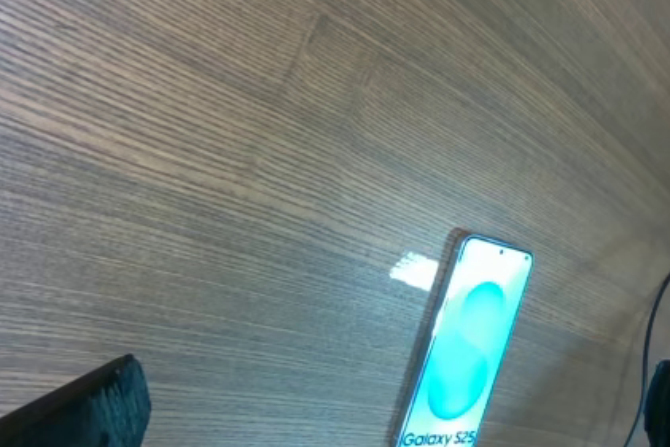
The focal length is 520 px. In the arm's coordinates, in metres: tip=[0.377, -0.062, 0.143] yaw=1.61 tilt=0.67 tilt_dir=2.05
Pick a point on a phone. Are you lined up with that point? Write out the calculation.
Phone: pixel (487, 279)
Spot straight below the gripper: (185, 221)
Gap right in the image: about 0.179 m
Gap up in the image: about -0.058 m
Image right, in the arm's axes = (cos(yaw), sin(yaw)) = (cos(1.61), sin(1.61)) = (-0.039, 0.999)
Image up, in the arm's axes = (-sin(yaw), cos(yaw)) = (-0.999, -0.039)
Move = gap right * image right + gap up * image up = 0.179 * (-0.039, 0.999) + (-0.058) * (-0.999, -0.039) = (0.051, 0.181) m
Target = tip + move = (0.377, -0.062) + (0.051, 0.181) = (0.428, 0.119) m
Distance to move = sqrt(0.051^2 + 0.181^2) = 0.188 m
Lined up (within 0.02 m)? 0.188 >= 0.02, so no
